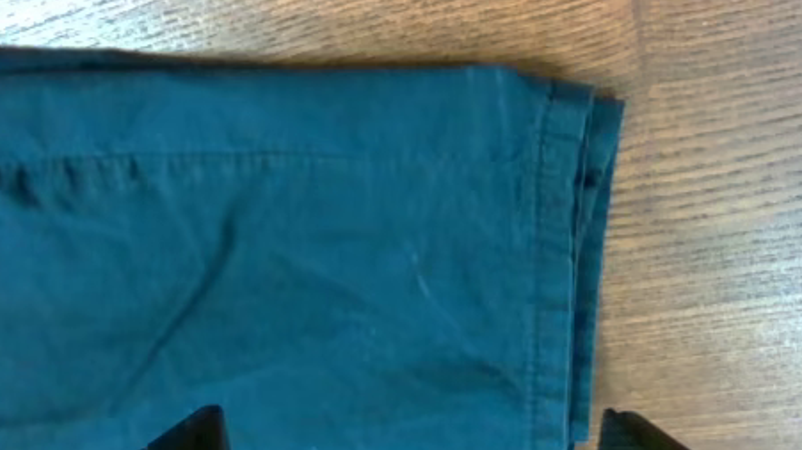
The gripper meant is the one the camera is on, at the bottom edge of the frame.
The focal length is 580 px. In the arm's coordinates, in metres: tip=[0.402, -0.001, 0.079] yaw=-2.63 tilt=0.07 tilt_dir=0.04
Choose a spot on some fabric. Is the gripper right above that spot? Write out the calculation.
Fabric: at (283, 244)
Spot straight below the gripper: (447, 227)
Error right in the image: about -0.052 m
Error up in the image: about -0.009 m
Image right, in the arm's axes = (cos(yaw), sin(yaw)) = (cos(-2.63), sin(-2.63)) = (-0.872, -0.490)
Image up, in the arm's axes = (-sin(yaw), cos(yaw)) = (0.490, -0.872)
Move = error right * image right + error up * image up = -0.052 * (-0.872, -0.490) + (-0.009) * (0.490, -0.872) = (0.041, 0.033) m
Goal = tip + move = (0.402, -0.001) + (0.041, 0.033) = (0.443, 0.032) m
Length of the move = sqrt(0.041^2 + 0.033^2) = 0.053 m
Lined up (within 0.02 m)? 0.053 >= 0.02, so no
